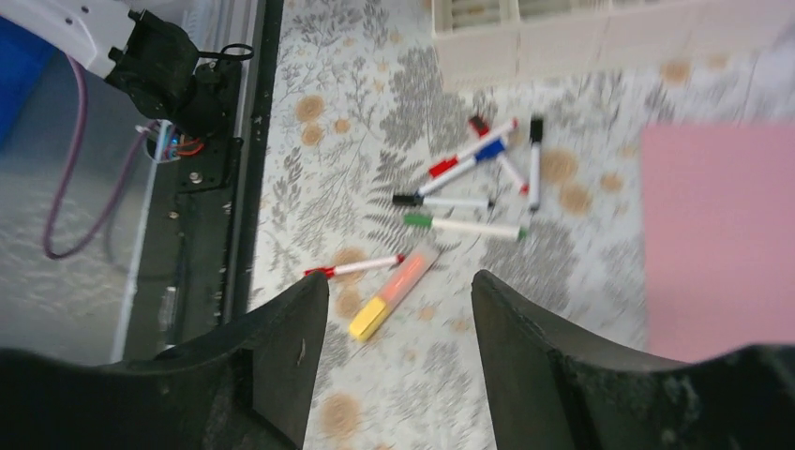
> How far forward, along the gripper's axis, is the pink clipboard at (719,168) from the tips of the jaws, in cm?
20.4
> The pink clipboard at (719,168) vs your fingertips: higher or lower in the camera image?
higher
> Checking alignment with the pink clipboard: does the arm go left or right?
right
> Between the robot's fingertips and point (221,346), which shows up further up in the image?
the robot's fingertips
